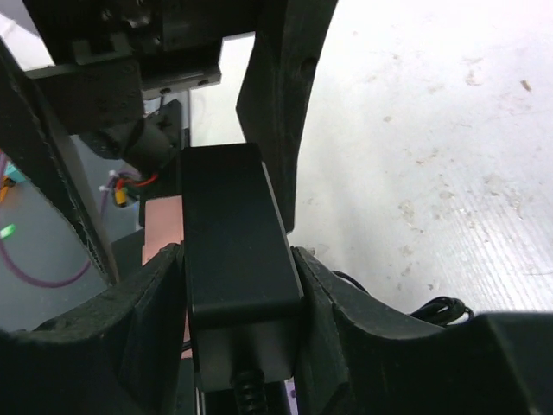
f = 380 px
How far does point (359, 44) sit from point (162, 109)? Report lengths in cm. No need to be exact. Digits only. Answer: 30
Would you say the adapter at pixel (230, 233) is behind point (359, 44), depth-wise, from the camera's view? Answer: nope
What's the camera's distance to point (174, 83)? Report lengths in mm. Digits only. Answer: 182
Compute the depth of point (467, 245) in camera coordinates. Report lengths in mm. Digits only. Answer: 293
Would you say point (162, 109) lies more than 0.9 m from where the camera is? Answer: nope
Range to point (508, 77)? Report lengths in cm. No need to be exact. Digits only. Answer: 33
